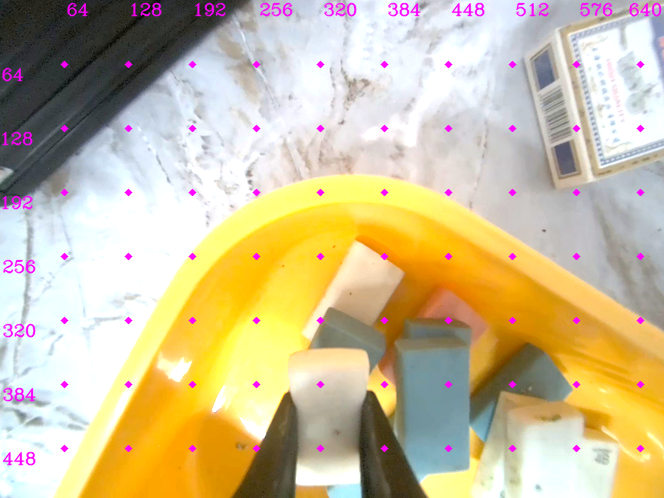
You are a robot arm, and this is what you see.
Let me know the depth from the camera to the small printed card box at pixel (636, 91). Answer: 112 millimetres
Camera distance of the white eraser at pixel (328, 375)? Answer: 83 millimetres
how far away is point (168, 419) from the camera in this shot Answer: 97 millimetres
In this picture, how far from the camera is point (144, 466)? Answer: 94 millimetres
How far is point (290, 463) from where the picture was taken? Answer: 76 millimetres
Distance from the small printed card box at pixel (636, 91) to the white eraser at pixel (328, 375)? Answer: 157 millimetres
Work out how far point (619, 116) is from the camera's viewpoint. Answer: 113 millimetres
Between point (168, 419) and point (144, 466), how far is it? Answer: 15 millimetres
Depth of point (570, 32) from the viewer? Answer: 111 millimetres
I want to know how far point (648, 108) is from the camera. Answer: 112 millimetres
